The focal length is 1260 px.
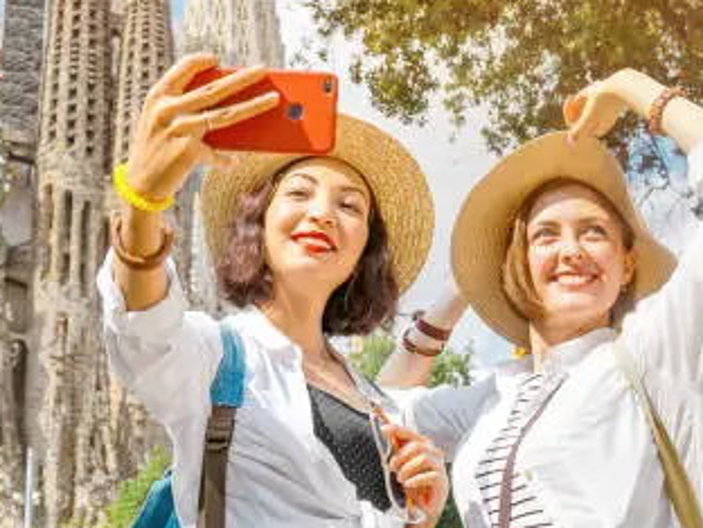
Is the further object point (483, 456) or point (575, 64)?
point (575, 64)

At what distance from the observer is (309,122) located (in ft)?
7.75

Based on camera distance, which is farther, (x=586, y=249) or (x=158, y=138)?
(x=586, y=249)

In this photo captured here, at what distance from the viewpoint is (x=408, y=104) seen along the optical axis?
6.21 m

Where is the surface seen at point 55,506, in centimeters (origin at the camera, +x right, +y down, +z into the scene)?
(-686, 561, 2887)

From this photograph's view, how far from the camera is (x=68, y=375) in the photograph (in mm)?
30596

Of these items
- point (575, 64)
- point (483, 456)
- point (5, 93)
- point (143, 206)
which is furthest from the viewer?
point (5, 93)

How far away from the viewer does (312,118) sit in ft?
7.76

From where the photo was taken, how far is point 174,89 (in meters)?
2.33

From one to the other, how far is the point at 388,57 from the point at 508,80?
585 millimetres

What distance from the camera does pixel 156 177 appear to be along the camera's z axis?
7.33 feet

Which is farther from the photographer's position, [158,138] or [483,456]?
[483,456]

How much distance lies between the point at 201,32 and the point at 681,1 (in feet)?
142

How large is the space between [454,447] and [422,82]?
3.44 metres

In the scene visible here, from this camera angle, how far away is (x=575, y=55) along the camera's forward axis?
5.74 meters

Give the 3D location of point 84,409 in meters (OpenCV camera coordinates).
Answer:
(-6.53, 3.56, 30.48)

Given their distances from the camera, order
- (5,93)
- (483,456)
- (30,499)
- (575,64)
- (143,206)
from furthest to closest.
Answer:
(5,93) → (30,499) → (575,64) → (483,456) → (143,206)

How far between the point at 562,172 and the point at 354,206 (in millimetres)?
491

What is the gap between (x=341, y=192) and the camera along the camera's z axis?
2.83 meters

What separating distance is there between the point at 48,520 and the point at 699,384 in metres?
28.0

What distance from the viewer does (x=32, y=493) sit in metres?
28.2

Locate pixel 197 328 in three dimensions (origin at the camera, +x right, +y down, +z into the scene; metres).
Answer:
(-0.30, 0.13, 2.44)

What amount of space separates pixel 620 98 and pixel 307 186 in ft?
2.29
